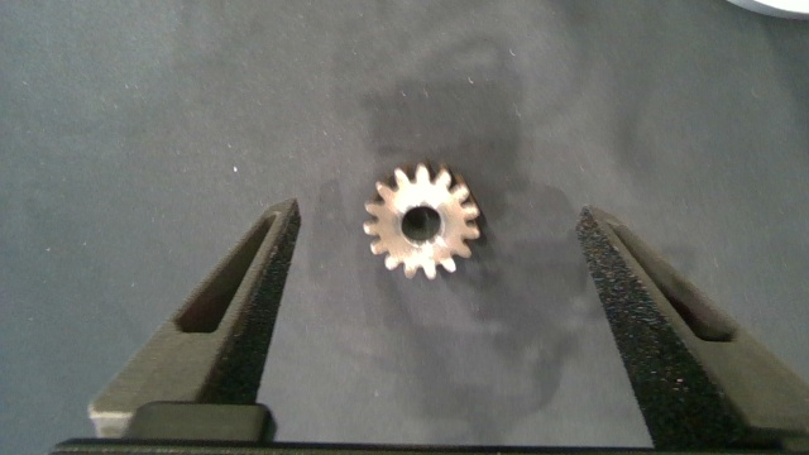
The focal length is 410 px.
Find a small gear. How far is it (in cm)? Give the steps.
Position in the image: (425, 212)
Edges: (387, 256), (461, 182)
Apparent span = sqrt((461 - 387)**2 + (256 - 182)**2) = 105 px
Physical span ~ 4.0 cm
Distance = focal length * physical span / apparent span = 410 * 4.0 / 105 = 15.6 cm
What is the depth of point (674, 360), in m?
0.079
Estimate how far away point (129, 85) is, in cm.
16.9
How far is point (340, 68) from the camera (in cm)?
16.4
